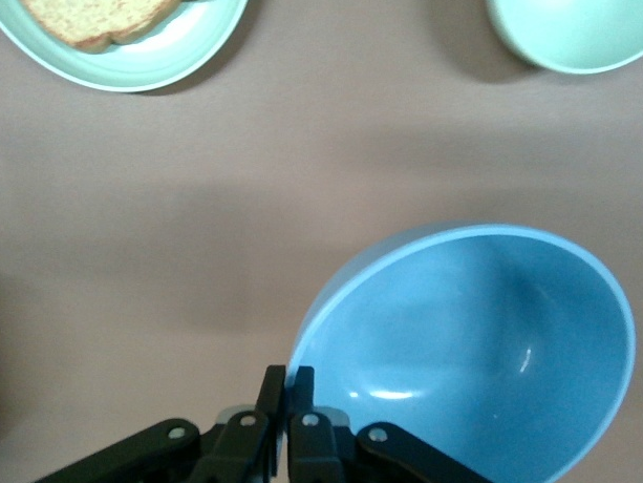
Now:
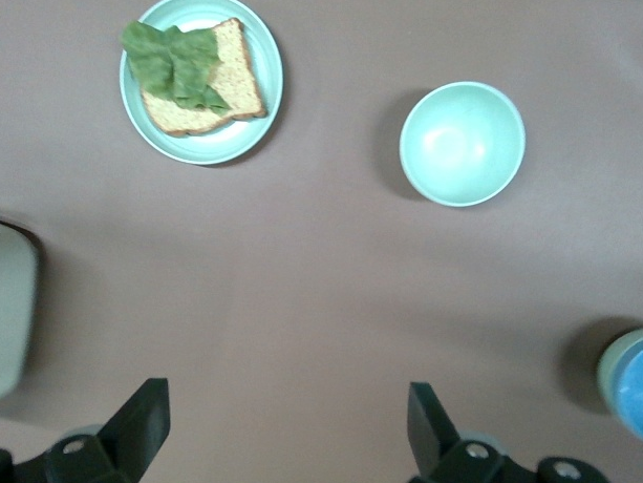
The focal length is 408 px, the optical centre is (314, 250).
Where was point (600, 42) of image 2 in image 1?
out of view
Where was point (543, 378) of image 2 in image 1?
out of view
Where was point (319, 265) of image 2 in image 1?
[366, 214]
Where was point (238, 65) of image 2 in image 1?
out of view
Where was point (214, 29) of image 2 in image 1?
out of view
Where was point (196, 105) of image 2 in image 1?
out of view
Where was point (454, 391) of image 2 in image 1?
hidden
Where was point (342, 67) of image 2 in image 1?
out of view
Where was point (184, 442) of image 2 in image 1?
hidden
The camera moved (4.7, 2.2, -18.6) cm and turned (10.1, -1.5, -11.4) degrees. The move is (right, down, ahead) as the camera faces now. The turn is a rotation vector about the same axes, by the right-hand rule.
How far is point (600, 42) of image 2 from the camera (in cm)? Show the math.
Match in image 1: out of view, so can't triangulate
Estimated depth ≈ 47.8 cm
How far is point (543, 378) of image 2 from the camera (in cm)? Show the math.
Match in image 1: out of view, so can't triangulate
Estimated depth ≈ 54.2 cm
